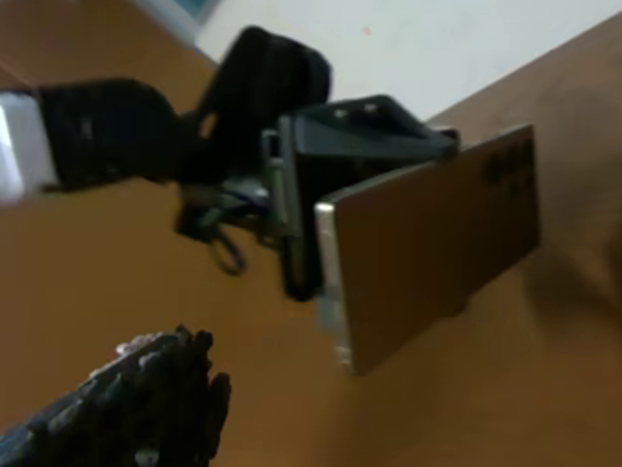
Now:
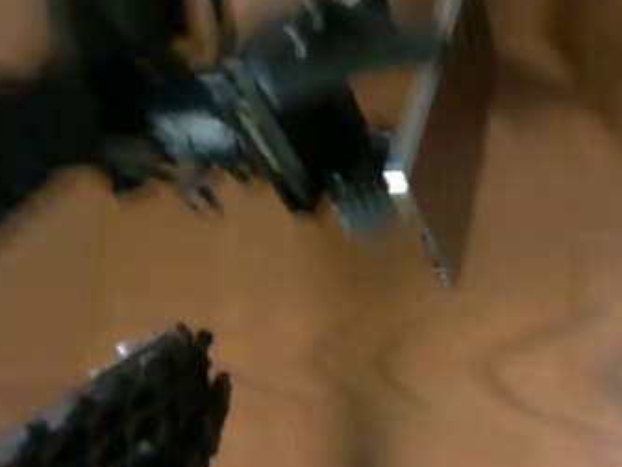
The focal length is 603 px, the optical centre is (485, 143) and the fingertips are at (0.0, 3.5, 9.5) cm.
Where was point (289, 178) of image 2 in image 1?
[292, 248]
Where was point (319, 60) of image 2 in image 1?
[342, 133]
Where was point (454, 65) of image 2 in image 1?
[461, 181]
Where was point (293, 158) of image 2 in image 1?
[298, 217]
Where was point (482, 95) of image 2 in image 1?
[500, 249]
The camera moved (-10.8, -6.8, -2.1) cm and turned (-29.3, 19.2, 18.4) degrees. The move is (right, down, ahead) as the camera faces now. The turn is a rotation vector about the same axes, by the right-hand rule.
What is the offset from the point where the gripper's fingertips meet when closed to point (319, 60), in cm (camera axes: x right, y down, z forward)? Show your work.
In image 1: (342, 133)
Lens distortion: small
Corrected for the turn = (342, 133) rotated by (29.3, -19.2, -18.4) degrees = (4, -131)
Parallax in x = 4 - 319 = -315 px
Pixels from centre = 4 - 485 = -481 px
Depth = (focal length * move right - pixels from centre * move ahead) / parallax = (603 * (-10.8) - (-481) * (-2.1)) / (-315) = (-6512.4 - 1010.1) / (-315) = -7522.5 / (-315) = 23.9 cm
Right of the camera = (x - centre x) * depth / focal length = (319 - 485) * 23.9 / 603 = -6.6 cm
Down from the camera = (y - centre y) * depth / focal length = (60 - 143) * 23.9 / 603 = -3.3 cm
From the fingertips = (right, down, depth) - fingertips = (-6.6, -3.3, 23.9) - (0.0, 3.5, 9.5) = (-6.6, -6.8, 14.4) cm
If I closed now, would that point be between the fingertips? no
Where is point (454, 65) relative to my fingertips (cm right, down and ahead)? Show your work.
In image 1: (461, 181)
Lens distortion: small
Corrected for the turn = (461, 181) rotated by (29.3, -19.2, -18.4) degrees = (192, -109)
Parallax in x = 192 - 454 = -262 px
Pixels from centre = 192 - 485 = -293 px
Depth = (focal length * move right - pixels from centre * move ahead) / parallax = (603 * (-10.8) - (-293) * (-2.1)) / (-262) = (-6512.4 - 615.3) / (-262) = -7127.7 / (-262) = 27.2 cm
Right of the camera = (x - centre x) * depth / focal length = (454 - 485) * 27.2 / 603 = -1.4 cm
Down from the camera = (y - centre y) * depth / focal length = (65 - 143) * 27.2 / 603 = -3.5 cm
From the fingertips = (right, down, depth) - fingertips = (-1.4, -3.5, 27.2) - (0.0, 3.5, 9.5) = (-1.4, -7.0, 17.7) cm
If I closed now, would that point be between the fingertips? no
